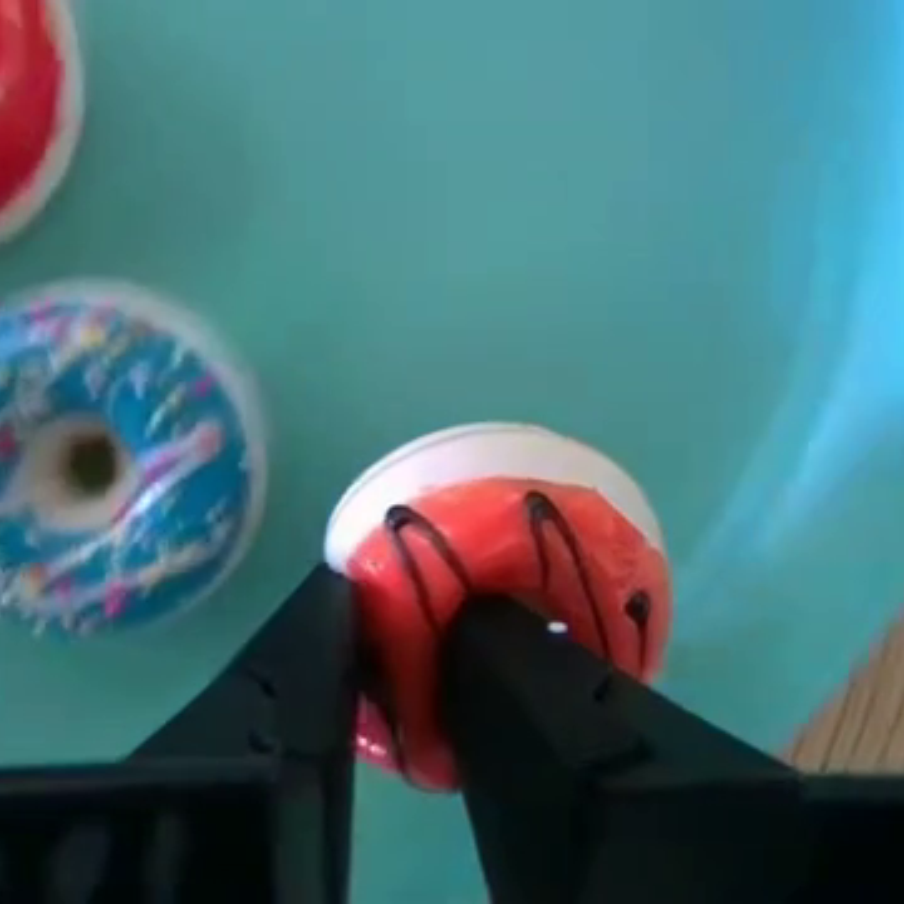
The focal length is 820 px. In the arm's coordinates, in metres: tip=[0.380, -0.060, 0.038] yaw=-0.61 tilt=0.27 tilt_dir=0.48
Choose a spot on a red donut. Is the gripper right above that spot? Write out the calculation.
Red donut: at (511, 566)
Where the gripper would land: (409, 604)
Error right in the image ≈ 0.009 m
Error up in the image ≈ 0.009 m
Image right, in the arm's axes = (cos(yaw), sin(yaw)) = (cos(-0.61), sin(-0.61)) = (0.820, -0.573)
Image up, in the arm's axes = (-sin(yaw), cos(yaw)) = (0.573, 0.820)
Move = error right × image right + error up × image up = 0.009 × (0.820, -0.573) + 0.009 × (0.573, 0.820) = (0.013, 0.002) m
Target = tip + move = (0.380, -0.060) + (0.013, 0.002) = (0.393, -0.058) m
Distance to move = √(0.013² + 0.002²) = 0.013 m
Lined up (within 0.02 m)? 0.013 < 0.02, so yes
